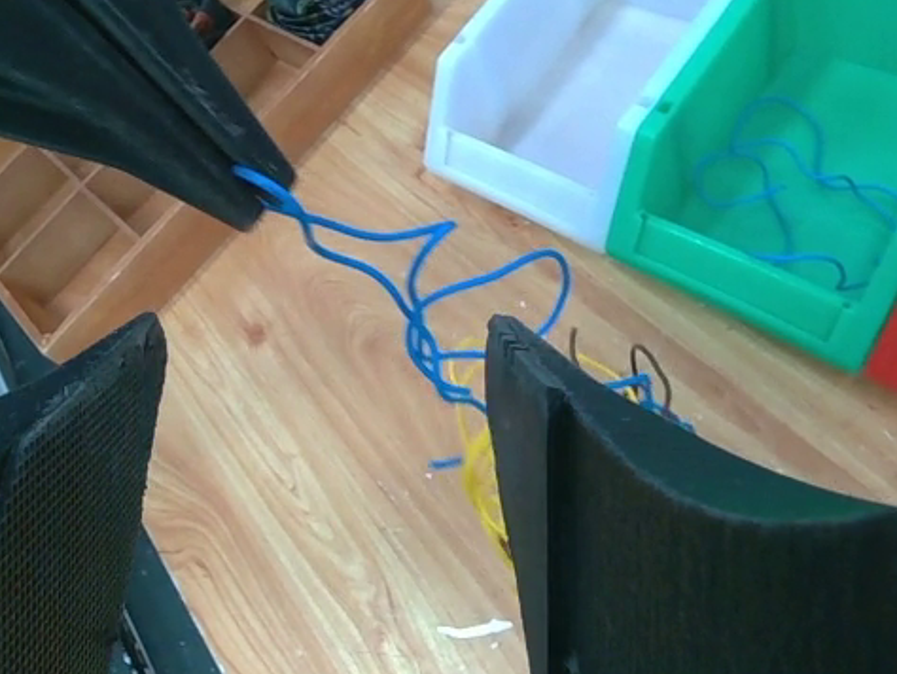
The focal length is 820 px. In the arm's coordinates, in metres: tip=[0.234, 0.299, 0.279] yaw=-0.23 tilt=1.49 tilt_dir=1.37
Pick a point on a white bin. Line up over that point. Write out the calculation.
White bin: pixel (564, 57)
Going straight down, the gripper lands at: (566, 604)
Error right in the picture ≈ 0.044 m
Error up in the picture ≈ 0.310 m
Picture right, in the arm's axes = (cos(yaw), sin(yaw)) = (cos(-0.23), sin(-0.23)) = (0.974, -0.228)
Picture up, in the arm's axes = (-sin(yaw), cos(yaw)) = (0.228, 0.974)
Move = error right × picture right + error up × picture up = 0.044 × (0.974, -0.228) + 0.310 × (0.228, 0.974) = (0.114, 0.292) m
New position = tip + move = (0.234, 0.299) + (0.114, 0.292) = (0.348, 0.591) m
Distance to move = √(0.114² + 0.292²) = 0.313 m
Lined up already (within 0.02 m)? 0.313 ≥ 0.02, so no
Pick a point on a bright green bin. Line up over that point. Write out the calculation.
Bright green bin: pixel (877, 33)
Going straight down, the gripper lands at: (566, 604)
Error right in the picture ≈ 0.196 m
Error up in the picture ≈ 0.243 m
Picture right, in the arm's axes = (cos(yaw), sin(yaw)) = (cos(-0.23), sin(-0.23)) = (0.974, -0.228)
Picture up, in the arm's axes = (-sin(yaw), cos(yaw)) = (0.228, 0.974)
Move = error right × picture right + error up × picture up = 0.196 × (0.974, -0.228) + 0.243 × (0.228, 0.974) = (0.246, 0.192) m
New position = tip + move = (0.234, 0.299) + (0.246, 0.192) = (0.480, 0.491) m
Distance to move = √(0.246² + 0.192²) = 0.312 m
Lined up already (within 0.02 m)? 0.312 ≥ 0.02, so no
